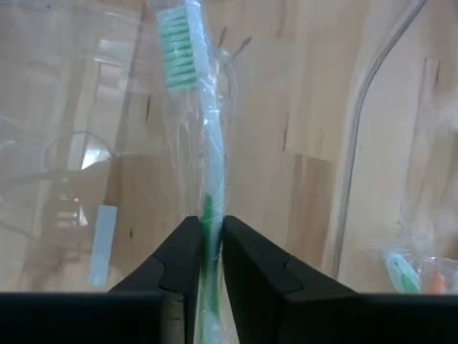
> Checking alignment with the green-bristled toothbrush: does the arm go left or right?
left
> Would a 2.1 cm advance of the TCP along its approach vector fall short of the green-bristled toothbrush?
Yes
